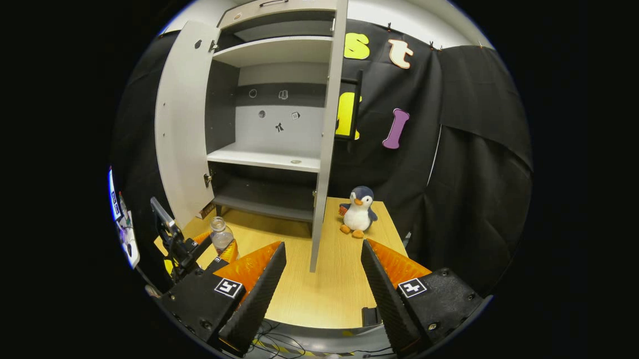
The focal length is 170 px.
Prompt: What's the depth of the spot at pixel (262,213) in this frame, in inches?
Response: 21.4 in or so.

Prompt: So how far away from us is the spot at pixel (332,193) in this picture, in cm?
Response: Approximately 103.8 cm.

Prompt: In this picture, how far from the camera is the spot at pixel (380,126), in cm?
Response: 83.6 cm.

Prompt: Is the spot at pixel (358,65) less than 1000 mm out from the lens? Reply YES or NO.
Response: YES

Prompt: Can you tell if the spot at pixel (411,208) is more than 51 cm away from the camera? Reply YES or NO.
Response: YES

